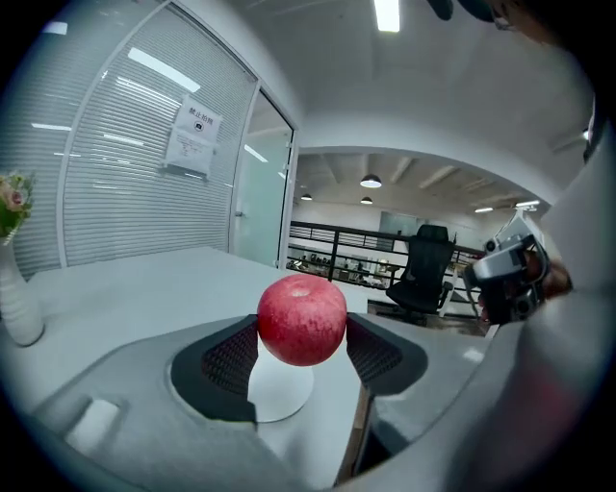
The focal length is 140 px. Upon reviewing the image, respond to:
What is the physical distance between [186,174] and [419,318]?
93.08 inches

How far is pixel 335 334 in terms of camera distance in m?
0.080

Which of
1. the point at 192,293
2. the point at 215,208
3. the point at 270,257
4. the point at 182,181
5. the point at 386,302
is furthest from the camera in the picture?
the point at 270,257

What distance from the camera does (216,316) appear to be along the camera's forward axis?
0.906ft

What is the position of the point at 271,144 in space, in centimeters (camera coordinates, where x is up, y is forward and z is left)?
(118.2, 150.6, 41.6)

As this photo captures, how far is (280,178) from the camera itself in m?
1.822

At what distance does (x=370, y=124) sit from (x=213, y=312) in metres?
2.503

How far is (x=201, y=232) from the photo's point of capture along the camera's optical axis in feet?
2.903

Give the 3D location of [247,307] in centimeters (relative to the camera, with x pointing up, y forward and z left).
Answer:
(-16.3, 33.6, 15.0)

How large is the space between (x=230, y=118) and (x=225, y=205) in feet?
2.325

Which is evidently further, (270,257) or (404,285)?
(270,257)

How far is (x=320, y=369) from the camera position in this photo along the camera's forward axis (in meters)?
0.193

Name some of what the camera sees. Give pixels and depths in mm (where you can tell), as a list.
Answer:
- fruit (300, 320): 78 mm
- plate (280, 387)

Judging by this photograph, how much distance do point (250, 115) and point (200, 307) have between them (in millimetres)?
1508

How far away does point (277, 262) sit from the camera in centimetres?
214.2

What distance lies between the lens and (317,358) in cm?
7.8

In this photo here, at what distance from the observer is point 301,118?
1797 mm

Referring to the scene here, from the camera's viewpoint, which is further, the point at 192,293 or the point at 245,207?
the point at 245,207
